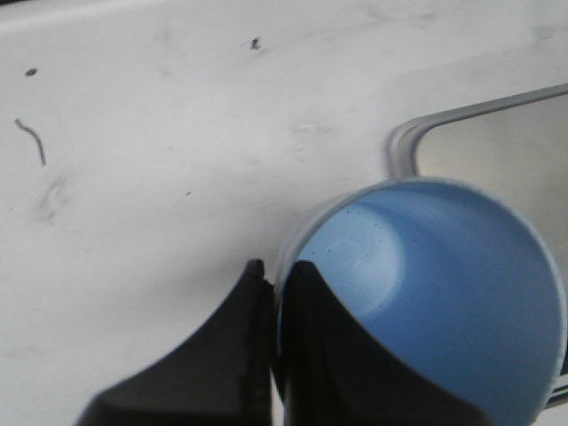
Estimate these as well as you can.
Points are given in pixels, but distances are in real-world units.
Point x=400, y=335 and point x=411, y=331: distance?
Answer: 0.5 centimetres
what is distance of point x=141, y=250 to the camera
Answer: 28.2 centimetres
Which sits closer to the camera, point x=182, y=316 or point x=411, y=331, in this frame?
Answer: Point x=411, y=331
Tell me the distance from the viewpoint to point x=42, y=246.
Answer: 27.7 centimetres
how far away is point x=24, y=369 from the camera in this shot
Answer: 27.0 centimetres
